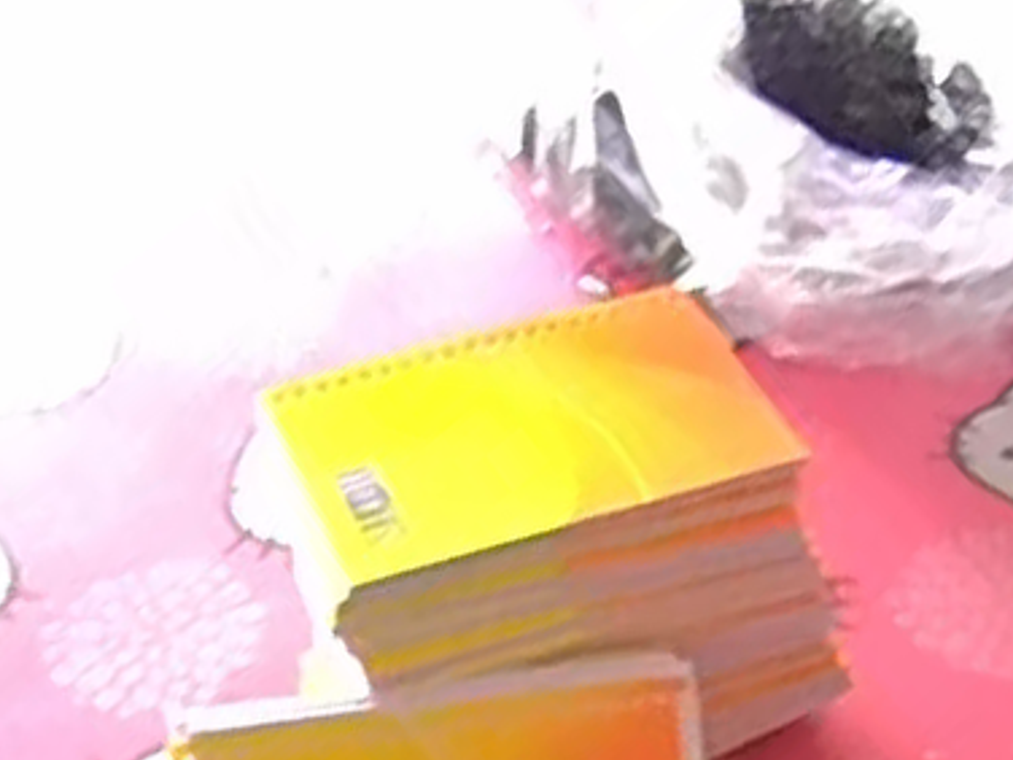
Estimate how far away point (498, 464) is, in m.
0.475
